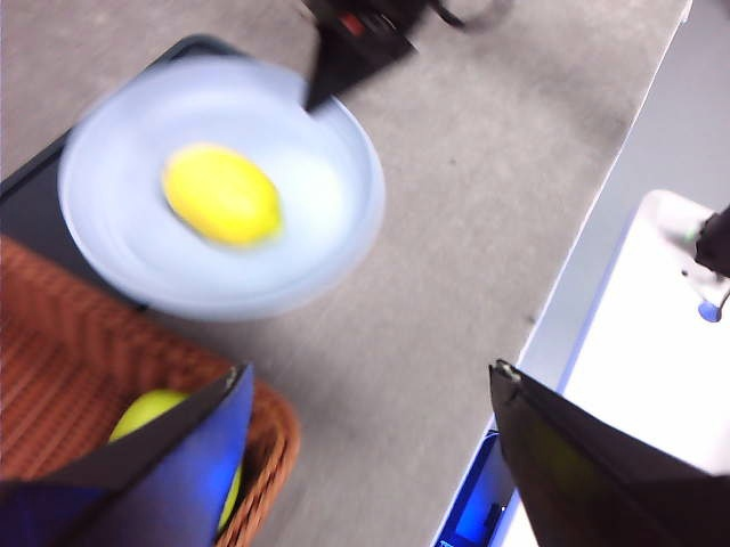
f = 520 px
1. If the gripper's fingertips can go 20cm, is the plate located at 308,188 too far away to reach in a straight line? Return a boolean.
True
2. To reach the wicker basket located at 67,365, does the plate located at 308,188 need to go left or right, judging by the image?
Left.
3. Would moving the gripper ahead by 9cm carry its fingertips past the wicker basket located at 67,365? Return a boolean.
False
